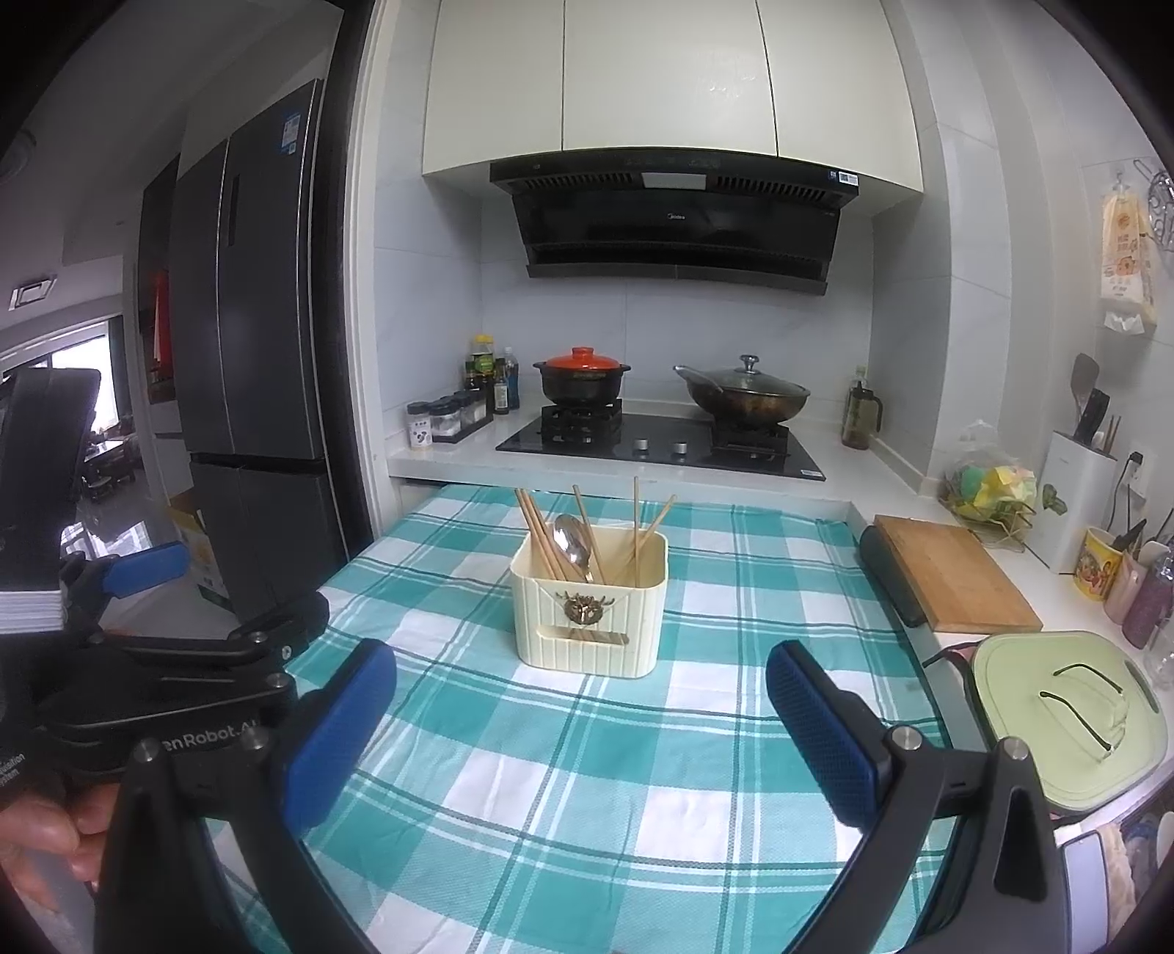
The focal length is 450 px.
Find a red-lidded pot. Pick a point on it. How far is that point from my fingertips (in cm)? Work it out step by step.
Where the fingertips would meet: at (582, 631), depth ≈ 12.9 cm
Red-lidded pot: at (583, 379), depth ≈ 108.4 cm
Ahead = object depth - fingertip depth = 108.4 - 12.9 = 95.5 cm
Right of the fingertips ≈ 1.1 cm
Down from the fingertips ≈ -35.3 cm
Distance = sqrt(ahead^2 + right^2 + down^2) = sqrt(95.5^2 + 1.1^2 + (-35.3)^2) = 101.8 cm
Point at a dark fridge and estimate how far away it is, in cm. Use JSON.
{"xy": [249, 353], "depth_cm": 94.8}
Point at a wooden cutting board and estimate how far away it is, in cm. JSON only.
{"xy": [946, 580], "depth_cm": 47.9}
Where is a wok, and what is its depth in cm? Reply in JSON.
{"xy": [741, 401], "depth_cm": 95.6}
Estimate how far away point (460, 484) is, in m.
0.998
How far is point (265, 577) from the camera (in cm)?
128.2
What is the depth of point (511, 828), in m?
0.308
